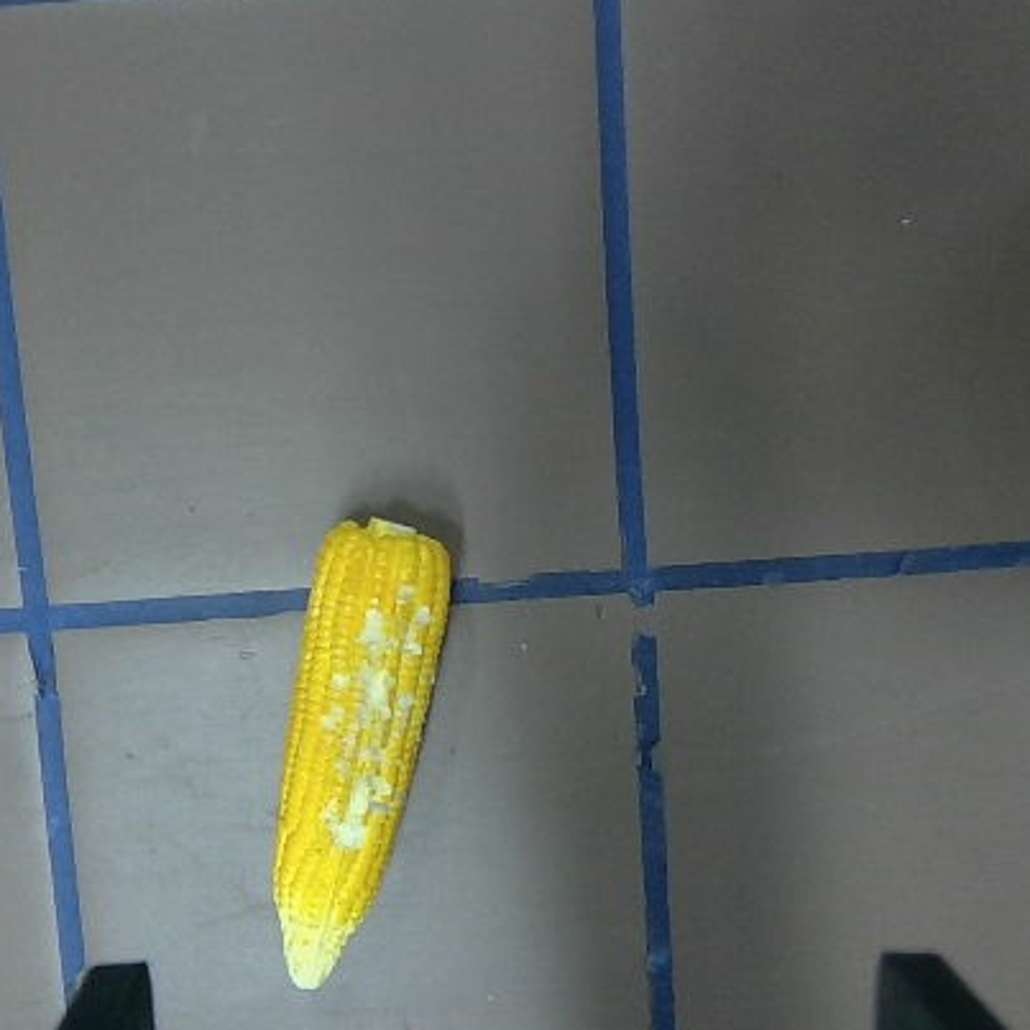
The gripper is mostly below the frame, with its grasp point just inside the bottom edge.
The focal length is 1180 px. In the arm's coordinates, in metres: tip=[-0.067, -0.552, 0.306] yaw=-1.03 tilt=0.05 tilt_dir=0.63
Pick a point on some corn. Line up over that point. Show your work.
Corn: at (382, 594)
Going straight down, the gripper lands at: (455, 656)
Gap right in the image ≈ -0.026 m
Gap up in the image ≈ 0.030 m
Image right, in the arm's axes = (cos(yaw), sin(yaw)) = (cos(-1.03), sin(-1.03)) = (0.515, -0.857)
Image up, in the arm's axes = (-sin(yaw), cos(yaw)) = (0.857, 0.515)
Move = gap right × image right + gap up × image up = -0.026 × (0.515, -0.857) + 0.030 × (0.857, 0.515) = (0.012, 0.038) m
Goal = tip + move = (-0.067, -0.552) + (0.012, 0.038) = (-0.055, -0.514) m
Length of the move = √(0.012² + 0.038²) = 0.040 m
Lined up to begin with (within 0.02 m)? 0.040 ≥ 0.02, so no
